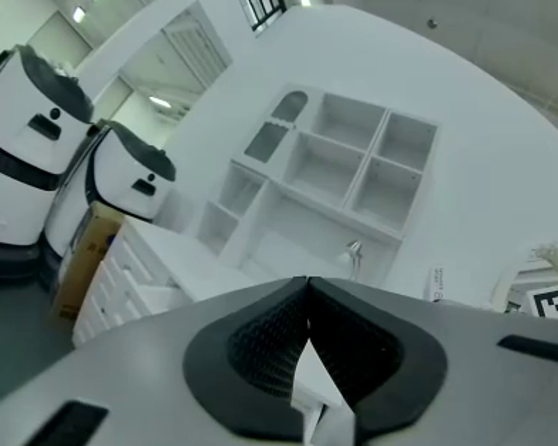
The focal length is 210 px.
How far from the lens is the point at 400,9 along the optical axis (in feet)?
8.450

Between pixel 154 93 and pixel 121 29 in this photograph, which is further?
pixel 154 93

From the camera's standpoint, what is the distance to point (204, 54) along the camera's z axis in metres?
2.232

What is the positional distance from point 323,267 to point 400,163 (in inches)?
28.22

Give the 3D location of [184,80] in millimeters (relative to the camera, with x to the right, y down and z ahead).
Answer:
(-1856, -2536, 3291)

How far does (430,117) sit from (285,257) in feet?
4.132

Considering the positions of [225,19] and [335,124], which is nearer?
[335,124]

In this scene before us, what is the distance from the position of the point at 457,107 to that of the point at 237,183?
1551 mm

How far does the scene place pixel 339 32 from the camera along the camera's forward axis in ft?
4.948

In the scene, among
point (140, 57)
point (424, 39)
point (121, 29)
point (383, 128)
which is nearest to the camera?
point (383, 128)

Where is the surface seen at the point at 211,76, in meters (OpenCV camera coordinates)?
(-1.074, -2.112, 2.657)

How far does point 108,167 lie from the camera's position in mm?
1030

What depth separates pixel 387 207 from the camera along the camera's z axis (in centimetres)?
104.8

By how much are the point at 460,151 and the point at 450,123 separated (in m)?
0.219

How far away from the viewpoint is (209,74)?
2.648 m

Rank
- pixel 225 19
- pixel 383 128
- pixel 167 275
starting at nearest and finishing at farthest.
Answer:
1. pixel 167 275
2. pixel 383 128
3. pixel 225 19

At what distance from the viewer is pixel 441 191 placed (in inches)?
38.17

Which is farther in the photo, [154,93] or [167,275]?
[154,93]

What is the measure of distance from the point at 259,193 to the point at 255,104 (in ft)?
3.129

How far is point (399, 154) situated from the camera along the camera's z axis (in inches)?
42.20

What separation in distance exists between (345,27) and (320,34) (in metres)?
0.269

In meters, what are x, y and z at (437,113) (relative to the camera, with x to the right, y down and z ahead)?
(1.038, -0.670, 1.046)

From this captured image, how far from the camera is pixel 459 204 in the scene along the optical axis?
0.924 m
